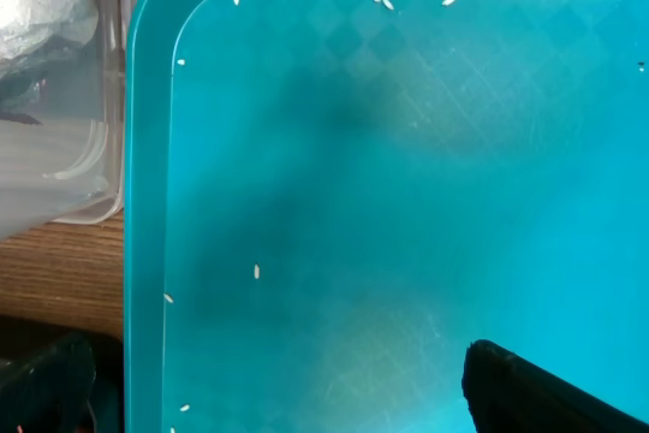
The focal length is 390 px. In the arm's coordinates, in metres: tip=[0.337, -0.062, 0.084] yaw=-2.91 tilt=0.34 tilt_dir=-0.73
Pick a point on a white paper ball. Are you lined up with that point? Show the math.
White paper ball: pixel (21, 24)
Going straight down, the gripper lands at: (314, 257)
Error right in the image ≈ -0.103 m
Error up in the image ≈ 0.091 m
Image right, in the arm's axes = (cos(yaw), sin(yaw)) = (cos(-2.91), sin(-2.91)) = (-0.973, -0.230)
Image up, in the arm's axes = (-sin(yaw), cos(yaw)) = (0.230, -0.973)
Move = error right · image right + error up · image up = -0.103 · (-0.973, -0.230) + 0.091 · (0.230, -0.973) = (0.121, -0.065) m
Goal = tip + move = (0.337, -0.062) + (0.121, -0.065) = (0.458, -0.127) m
Distance to move = √(0.121² + (-0.065)²) = 0.137 m
Lined up (within 0.02 m)? 0.137 ≥ 0.02, so no
